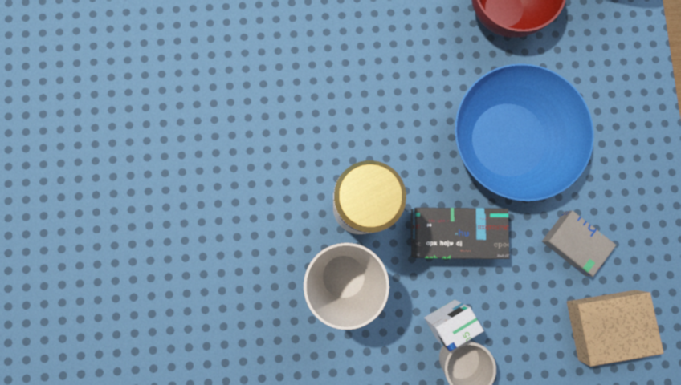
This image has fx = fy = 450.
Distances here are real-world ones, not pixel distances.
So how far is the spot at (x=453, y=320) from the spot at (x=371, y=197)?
0.152 m.
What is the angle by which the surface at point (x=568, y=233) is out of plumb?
90 degrees.
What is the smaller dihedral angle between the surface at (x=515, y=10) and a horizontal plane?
0 degrees.
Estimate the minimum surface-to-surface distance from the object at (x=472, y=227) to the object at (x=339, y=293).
0.043 m.
